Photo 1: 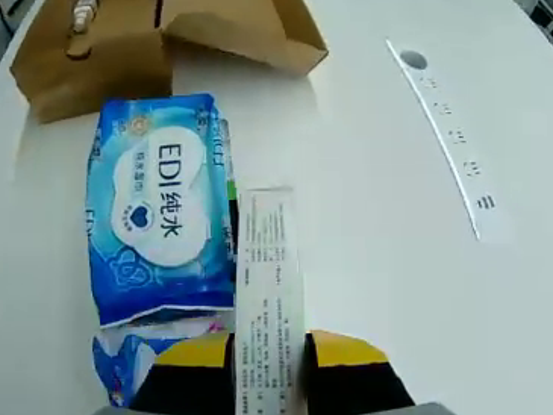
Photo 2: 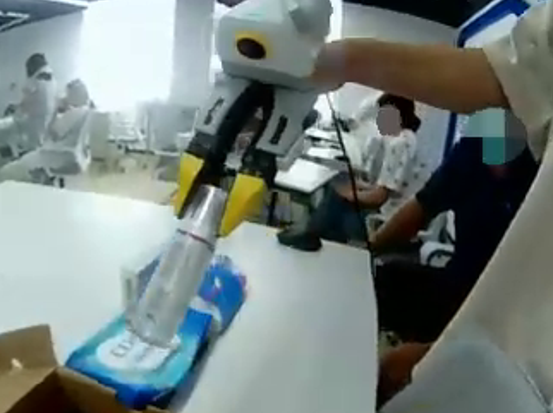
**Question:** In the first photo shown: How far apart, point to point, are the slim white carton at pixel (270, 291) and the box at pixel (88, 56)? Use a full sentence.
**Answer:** The segment joining the slim white carton at pixel (270, 291) and the box at pixel (88, 56) has a length of 24.6 cm.

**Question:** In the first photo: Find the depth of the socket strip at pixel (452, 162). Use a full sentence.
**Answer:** The socket strip at pixel (452, 162) lies at roughly 30.8 cm from the camera.

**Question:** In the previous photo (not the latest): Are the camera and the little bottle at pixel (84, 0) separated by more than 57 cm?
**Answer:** No

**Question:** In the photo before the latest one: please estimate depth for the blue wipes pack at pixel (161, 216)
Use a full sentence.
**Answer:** The camera's distance to the blue wipes pack at pixel (161, 216) comes out to 21.7 cm.

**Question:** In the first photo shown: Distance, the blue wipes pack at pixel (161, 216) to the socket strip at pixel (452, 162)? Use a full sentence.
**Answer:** A string stretched from the blue wipes pack at pixel (161, 216) to the socket strip at pixel (452, 162) would measure 29.3 cm.

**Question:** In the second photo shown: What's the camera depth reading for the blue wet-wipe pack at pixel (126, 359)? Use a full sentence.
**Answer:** The estimated depth of the blue wet-wipe pack at pixel (126, 359) from the camera is 32.8 cm.

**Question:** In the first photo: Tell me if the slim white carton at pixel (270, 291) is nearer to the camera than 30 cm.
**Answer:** Yes

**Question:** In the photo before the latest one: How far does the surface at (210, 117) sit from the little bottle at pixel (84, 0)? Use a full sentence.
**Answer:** The estimated distance from the surface at (210, 117) to the little bottle at pixel (84, 0) is 32.1 cm.

